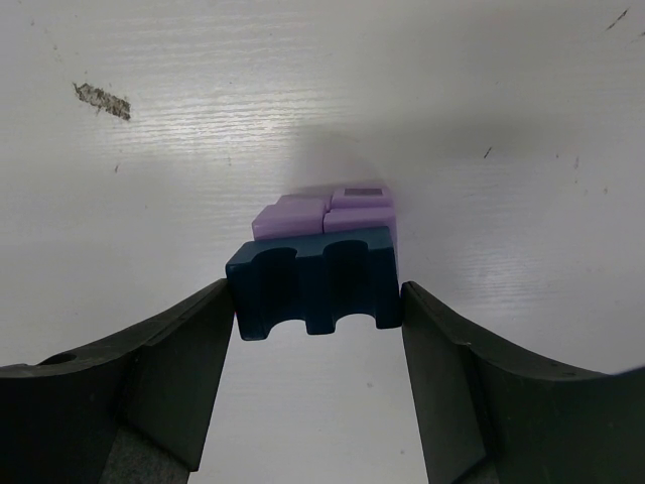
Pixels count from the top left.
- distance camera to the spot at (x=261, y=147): 212 millimeters
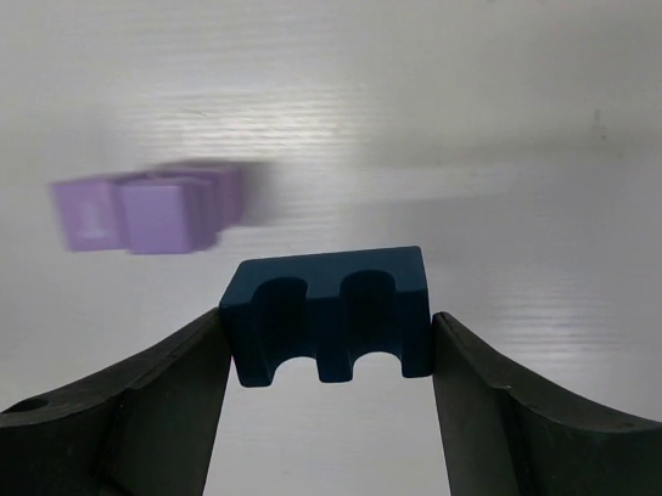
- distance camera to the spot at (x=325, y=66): 224 millimeters
